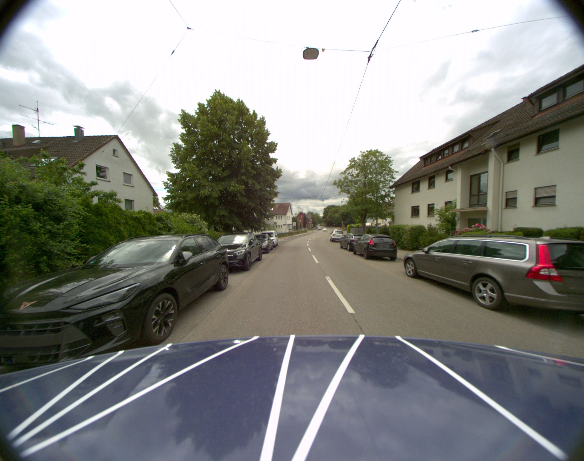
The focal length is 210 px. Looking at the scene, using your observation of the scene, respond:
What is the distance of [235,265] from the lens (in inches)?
308

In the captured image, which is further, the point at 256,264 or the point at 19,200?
the point at 256,264

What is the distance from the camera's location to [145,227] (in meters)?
8.92

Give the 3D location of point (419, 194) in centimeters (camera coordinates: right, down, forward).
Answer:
(1358, -415, 2208)

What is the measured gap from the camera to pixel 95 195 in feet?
31.1

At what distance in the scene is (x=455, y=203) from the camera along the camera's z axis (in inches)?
668

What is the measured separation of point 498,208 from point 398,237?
20.7 ft

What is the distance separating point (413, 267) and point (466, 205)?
12560 mm

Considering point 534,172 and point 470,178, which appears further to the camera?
point 470,178

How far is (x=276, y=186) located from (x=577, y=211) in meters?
19.6

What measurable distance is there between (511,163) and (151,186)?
106ft

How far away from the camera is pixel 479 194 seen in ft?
47.4

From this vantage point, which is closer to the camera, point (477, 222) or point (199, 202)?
point (477, 222)

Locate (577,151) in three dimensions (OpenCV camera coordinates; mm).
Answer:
(12787, -3673, 9234)

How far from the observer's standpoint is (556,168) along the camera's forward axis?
393 inches

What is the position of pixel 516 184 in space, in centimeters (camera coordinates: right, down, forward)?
(1289, -277, 1181)

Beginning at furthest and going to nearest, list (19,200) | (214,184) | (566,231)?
(214,184)
(566,231)
(19,200)

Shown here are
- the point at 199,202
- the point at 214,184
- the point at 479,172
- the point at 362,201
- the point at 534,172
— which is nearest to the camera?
the point at 534,172

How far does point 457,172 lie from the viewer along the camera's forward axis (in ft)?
55.3

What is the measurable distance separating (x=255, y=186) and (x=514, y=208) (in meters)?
17.9

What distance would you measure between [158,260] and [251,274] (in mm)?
4164

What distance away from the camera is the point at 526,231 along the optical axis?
10.0m

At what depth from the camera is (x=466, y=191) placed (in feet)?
49.7
